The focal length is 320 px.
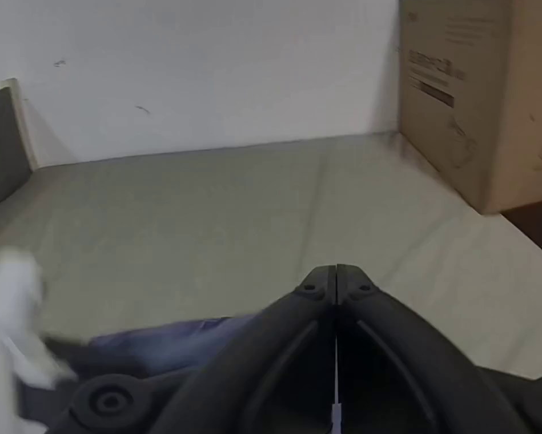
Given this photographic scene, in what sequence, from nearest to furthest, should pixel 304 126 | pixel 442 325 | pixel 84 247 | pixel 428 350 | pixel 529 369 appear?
pixel 428 350
pixel 529 369
pixel 442 325
pixel 84 247
pixel 304 126

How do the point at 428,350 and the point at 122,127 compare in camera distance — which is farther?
the point at 122,127

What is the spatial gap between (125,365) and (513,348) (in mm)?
533

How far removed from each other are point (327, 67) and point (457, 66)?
485 millimetres

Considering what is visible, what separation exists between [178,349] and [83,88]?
1.03 meters

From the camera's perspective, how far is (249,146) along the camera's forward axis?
111.0cm

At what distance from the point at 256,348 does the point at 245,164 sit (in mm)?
935

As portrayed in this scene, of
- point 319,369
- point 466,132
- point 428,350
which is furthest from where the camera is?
point 466,132

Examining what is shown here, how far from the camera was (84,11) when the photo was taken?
884 millimetres

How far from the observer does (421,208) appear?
2.187 feet

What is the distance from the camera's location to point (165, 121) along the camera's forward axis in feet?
3.62

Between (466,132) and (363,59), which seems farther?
(363,59)

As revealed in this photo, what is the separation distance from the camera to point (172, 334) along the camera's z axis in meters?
0.48

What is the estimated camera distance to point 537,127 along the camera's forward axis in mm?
486

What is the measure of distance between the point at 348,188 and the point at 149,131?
0.76 metres

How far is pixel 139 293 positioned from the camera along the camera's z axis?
56.5 cm

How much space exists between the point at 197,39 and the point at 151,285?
2.577 ft

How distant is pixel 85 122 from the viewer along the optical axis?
3.636ft

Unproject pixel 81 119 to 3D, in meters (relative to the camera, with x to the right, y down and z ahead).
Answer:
(-0.750, -0.322, 1.104)

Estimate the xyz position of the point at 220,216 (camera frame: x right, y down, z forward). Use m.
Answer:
(-0.116, 0.001, 0.752)

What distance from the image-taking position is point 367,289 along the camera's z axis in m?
0.10

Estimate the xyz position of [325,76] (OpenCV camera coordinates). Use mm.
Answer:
(175, -467, 1006)

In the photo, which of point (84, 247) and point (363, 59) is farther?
point (363, 59)
